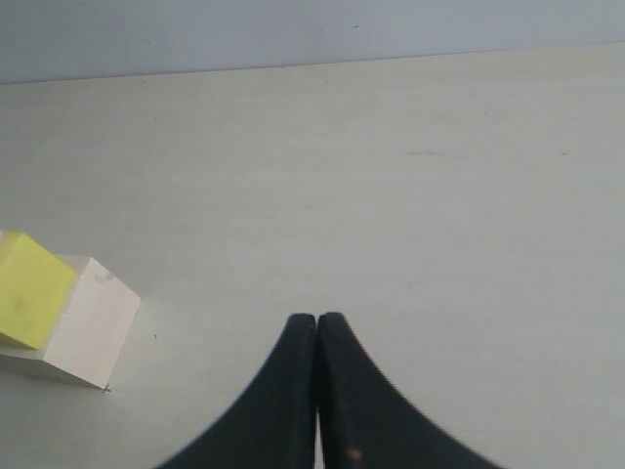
viewer distance to the spot at pixel (352,238) (inches): 16.9
measured depth of the spot at pixel (583,282) (inches): 14.5
distant one of the spot at pixel (145,259), the spot at pixel (608,240): spot at pixel (145,259)
distance between the spot at pixel (352,238) and the spot at pixel (545,402) (inches): 7.5
sensor-to-spot at pixel (75,304) distance (inches): 14.0
camera depth of the spot at pixel (545,402) (inches): 12.9
